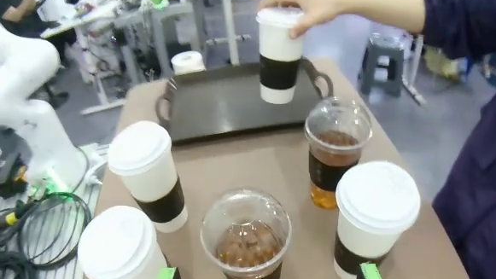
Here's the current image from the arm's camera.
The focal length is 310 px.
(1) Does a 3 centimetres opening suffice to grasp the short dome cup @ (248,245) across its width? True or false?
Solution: false
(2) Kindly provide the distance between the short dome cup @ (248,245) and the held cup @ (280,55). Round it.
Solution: around 34 centimetres
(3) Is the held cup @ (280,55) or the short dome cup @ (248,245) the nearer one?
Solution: the short dome cup
